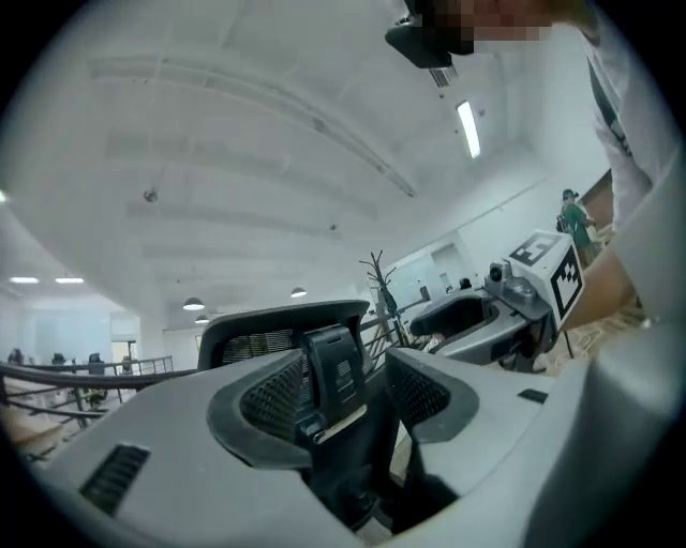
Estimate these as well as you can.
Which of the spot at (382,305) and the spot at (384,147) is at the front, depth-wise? spot at (382,305)
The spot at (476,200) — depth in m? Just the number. 3.61
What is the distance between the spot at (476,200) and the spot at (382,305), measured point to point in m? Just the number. 4.32
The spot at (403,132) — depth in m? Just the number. 2.71
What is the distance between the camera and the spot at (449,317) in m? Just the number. 0.19
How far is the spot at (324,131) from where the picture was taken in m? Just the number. 2.27
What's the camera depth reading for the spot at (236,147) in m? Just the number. 2.16
